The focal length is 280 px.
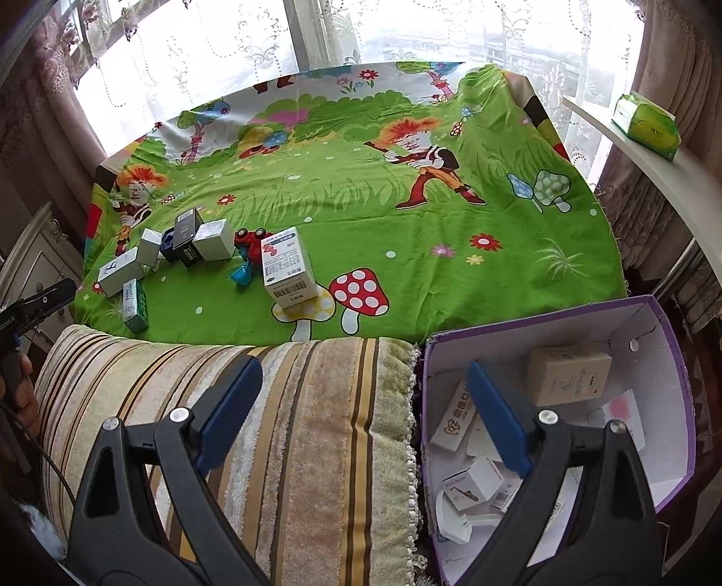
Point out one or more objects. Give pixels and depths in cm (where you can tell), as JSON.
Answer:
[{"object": "carved cabinet", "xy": [32, 266]}, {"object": "striped cushion", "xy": [270, 414], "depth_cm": 14.1}, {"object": "purple box", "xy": [667, 333]}, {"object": "green tissue pack", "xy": [648, 123]}, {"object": "white curved shelf", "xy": [667, 176]}]

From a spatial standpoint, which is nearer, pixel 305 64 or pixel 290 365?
pixel 290 365

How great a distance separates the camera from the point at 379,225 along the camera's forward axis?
322 millimetres

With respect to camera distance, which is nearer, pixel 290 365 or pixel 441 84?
pixel 290 365

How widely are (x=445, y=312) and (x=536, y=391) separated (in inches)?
5.63

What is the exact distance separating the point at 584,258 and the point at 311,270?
311 millimetres

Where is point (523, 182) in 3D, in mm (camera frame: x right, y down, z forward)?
(214, -132, 316)

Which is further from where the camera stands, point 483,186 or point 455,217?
point 483,186

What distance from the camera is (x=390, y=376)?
0.19 metres

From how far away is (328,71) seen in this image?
52.4 cm

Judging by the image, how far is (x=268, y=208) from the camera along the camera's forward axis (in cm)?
37.4

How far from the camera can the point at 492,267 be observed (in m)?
0.26

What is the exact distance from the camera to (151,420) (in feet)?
0.41

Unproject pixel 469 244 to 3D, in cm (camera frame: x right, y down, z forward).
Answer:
(11.3, -3.9, 28.6)

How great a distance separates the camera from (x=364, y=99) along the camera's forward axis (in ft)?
1.68

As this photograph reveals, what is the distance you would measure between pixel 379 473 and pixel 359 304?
0.16 m

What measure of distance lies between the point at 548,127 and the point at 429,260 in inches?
10.82

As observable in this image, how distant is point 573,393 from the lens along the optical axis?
22.2 centimetres
